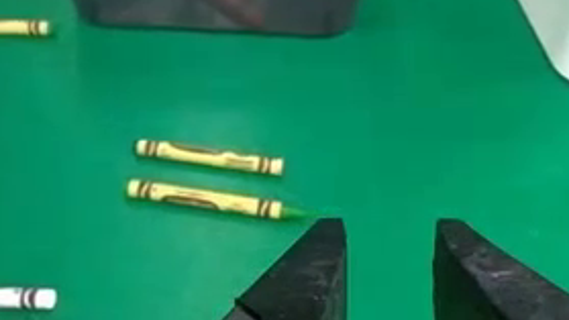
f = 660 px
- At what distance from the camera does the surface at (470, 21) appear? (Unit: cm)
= 43.3
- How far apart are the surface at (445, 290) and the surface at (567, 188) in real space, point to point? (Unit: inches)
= 11.2
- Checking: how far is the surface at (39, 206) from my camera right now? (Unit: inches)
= 13.2
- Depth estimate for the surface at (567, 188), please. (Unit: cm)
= 34.7
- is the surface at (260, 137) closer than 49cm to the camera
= Yes
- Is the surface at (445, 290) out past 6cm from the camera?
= Yes
